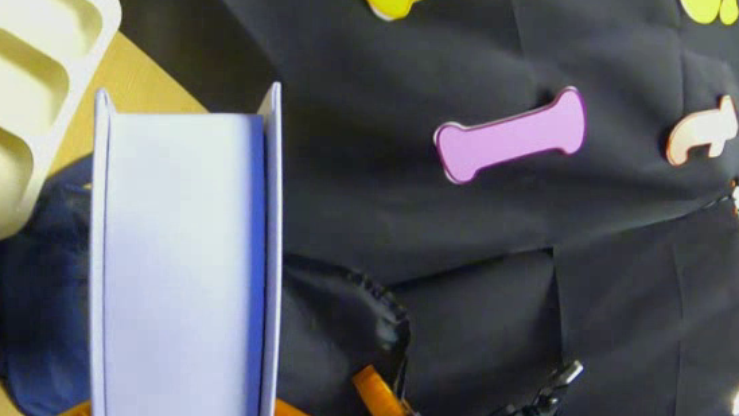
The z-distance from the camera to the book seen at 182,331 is 3.3 inches.
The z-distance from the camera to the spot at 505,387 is 38.4 inches.
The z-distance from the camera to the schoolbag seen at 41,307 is 11.0 inches.
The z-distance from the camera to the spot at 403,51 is 21.3 inches.
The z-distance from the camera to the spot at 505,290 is 32.6 inches.
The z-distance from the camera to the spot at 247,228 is 3.6 inches.
